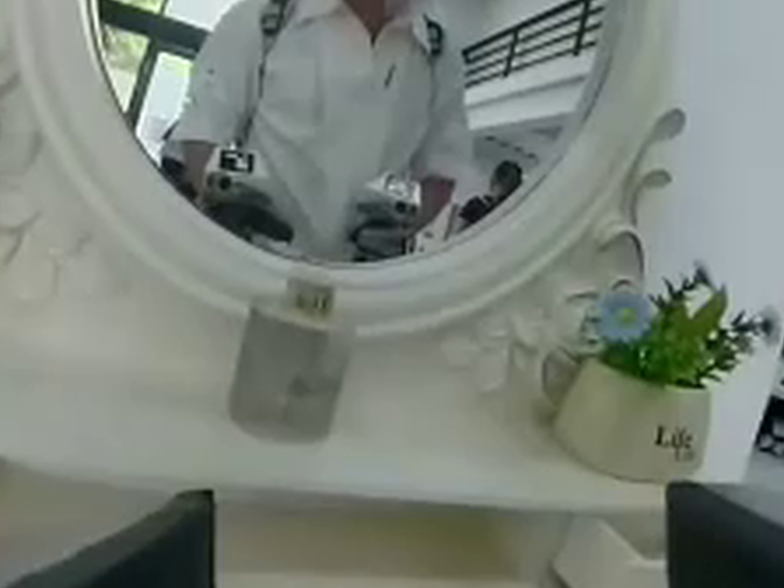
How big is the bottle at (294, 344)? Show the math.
Actual span ≈ 9.4 cm
Edge pixels: (277, 434), (308, 280)
Span in the image = √((308 − 277)² + (434 − 280)²) = 157 px
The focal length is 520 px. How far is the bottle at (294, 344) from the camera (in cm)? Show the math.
Depth = focal length × actual span / span in the image = 520 × 9.4 / 157 = 31.1 cm
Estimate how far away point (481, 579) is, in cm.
34.1
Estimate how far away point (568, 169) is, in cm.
44.6
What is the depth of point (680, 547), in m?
0.076
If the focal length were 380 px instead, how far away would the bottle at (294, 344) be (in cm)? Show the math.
Depth = focal length × actual span / span in the image = 380 × 9.4 / 157 = 22.8 cm
